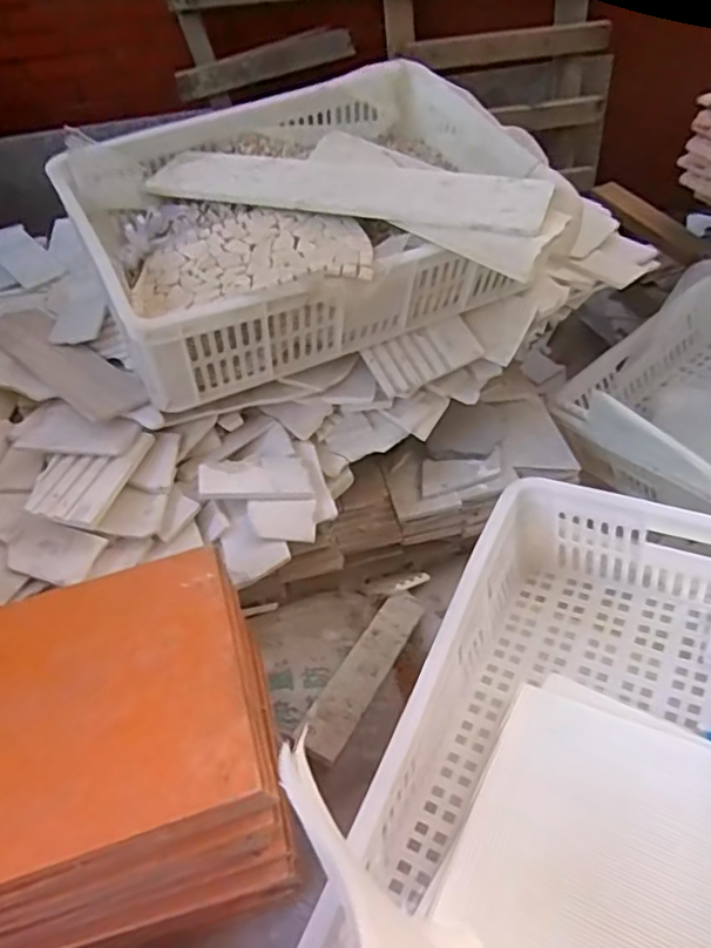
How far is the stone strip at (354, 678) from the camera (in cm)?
97.0
